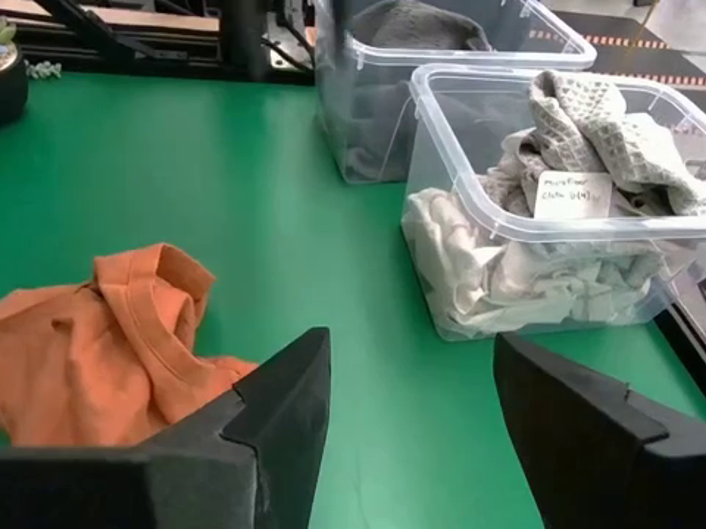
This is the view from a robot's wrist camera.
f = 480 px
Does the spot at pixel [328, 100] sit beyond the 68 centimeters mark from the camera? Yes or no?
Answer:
No
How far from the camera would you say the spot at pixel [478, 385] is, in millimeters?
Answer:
357 millimeters
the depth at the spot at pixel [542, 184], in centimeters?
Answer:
25.6 centimeters
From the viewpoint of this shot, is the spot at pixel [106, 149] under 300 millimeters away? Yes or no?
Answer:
No
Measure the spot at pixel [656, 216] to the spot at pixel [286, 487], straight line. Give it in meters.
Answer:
0.287 meters
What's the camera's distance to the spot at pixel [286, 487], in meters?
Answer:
0.071 meters
